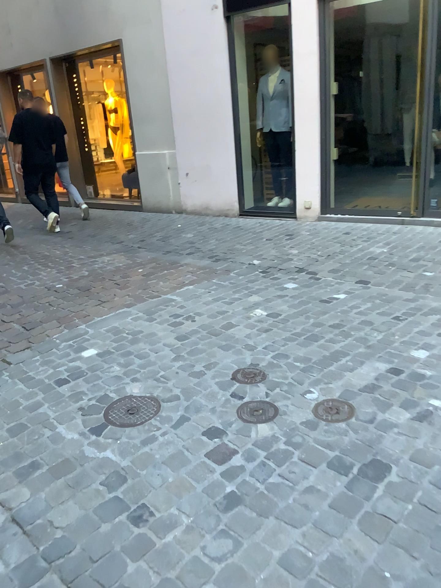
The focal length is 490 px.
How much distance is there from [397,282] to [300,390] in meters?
1.72

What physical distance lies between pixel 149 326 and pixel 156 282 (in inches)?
35.3

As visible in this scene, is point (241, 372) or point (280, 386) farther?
point (241, 372)

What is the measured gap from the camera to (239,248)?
489 centimetres

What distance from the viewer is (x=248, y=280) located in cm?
387

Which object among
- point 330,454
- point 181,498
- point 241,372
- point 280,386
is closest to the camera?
point 181,498

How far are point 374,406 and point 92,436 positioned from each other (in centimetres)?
120

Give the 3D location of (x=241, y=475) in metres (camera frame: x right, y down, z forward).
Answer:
(0.08, 0.67, 1.75)

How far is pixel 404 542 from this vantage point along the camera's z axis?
1446 millimetres

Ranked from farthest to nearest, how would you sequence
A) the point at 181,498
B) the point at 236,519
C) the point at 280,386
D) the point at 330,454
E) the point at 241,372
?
1. the point at 241,372
2. the point at 280,386
3. the point at 330,454
4. the point at 181,498
5. the point at 236,519

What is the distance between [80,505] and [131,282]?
2.45 metres

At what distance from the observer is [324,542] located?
4.81 ft

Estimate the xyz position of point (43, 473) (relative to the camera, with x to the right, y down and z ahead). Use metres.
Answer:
(-0.67, 0.71, 1.87)

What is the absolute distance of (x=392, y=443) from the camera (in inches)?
72.8

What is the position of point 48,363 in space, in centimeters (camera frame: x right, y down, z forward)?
(-96, 42, 273)

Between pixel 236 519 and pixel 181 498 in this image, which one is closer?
pixel 236 519

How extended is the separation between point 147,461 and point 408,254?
320 cm

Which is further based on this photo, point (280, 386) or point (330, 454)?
point (280, 386)

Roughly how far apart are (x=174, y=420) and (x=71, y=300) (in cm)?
189

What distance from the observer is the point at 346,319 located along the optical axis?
118 inches

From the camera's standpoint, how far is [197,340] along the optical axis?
9.38 feet

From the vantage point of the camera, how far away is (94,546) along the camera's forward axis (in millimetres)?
1527

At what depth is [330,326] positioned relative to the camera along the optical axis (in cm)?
291
